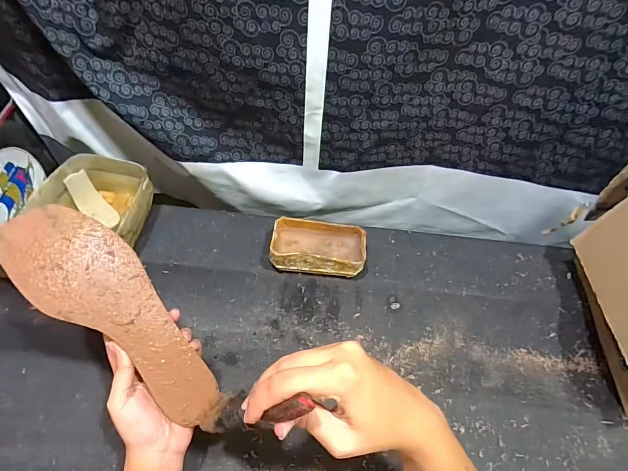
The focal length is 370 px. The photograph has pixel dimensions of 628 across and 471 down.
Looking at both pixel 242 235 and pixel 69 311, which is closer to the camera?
pixel 69 311

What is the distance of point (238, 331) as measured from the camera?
48.8cm

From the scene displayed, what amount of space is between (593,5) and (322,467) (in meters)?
0.636

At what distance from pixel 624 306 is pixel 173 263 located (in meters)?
0.553

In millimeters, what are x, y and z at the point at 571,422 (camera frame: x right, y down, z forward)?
(294, 216, 414)

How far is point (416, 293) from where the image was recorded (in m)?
0.510

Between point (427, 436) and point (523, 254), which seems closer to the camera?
point (427, 436)

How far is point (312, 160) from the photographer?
0.682 m

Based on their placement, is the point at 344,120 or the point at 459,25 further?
the point at 344,120

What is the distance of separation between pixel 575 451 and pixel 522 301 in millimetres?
187

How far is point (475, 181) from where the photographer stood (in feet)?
2.440

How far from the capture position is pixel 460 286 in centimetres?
51.8

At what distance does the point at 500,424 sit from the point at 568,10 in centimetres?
51.6

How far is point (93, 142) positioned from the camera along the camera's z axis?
28.38 inches

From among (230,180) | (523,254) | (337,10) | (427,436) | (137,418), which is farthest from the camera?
(230,180)

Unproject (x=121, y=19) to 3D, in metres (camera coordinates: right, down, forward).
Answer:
(-0.269, -0.297, 0.534)

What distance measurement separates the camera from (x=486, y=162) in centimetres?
68.6

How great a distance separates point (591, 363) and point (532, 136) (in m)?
0.362

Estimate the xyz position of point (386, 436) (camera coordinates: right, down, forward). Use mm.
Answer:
(47, 132, 234)

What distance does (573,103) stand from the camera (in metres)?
0.581

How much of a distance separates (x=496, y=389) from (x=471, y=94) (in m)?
0.437

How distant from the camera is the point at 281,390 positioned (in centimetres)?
22.4

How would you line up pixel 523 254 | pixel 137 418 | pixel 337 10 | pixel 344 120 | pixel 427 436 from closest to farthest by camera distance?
pixel 427 436, pixel 137 418, pixel 337 10, pixel 523 254, pixel 344 120
